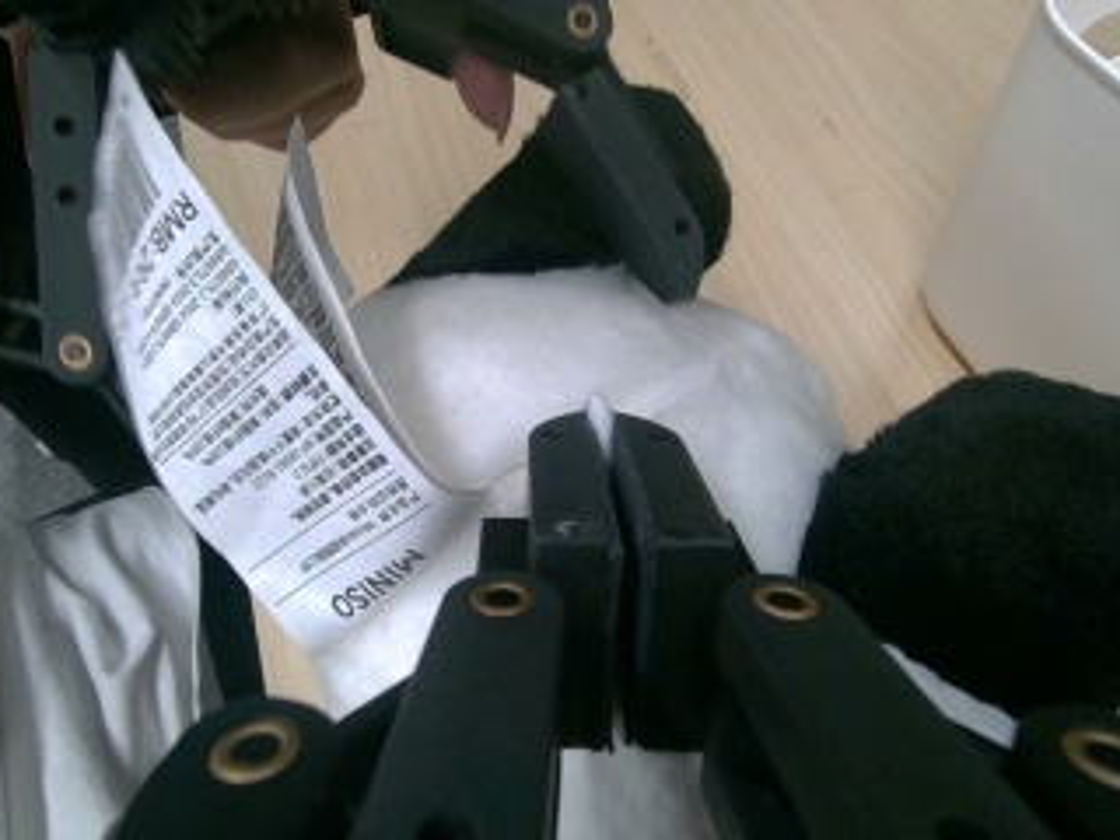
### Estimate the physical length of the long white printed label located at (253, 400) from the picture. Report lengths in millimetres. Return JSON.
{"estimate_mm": 78}

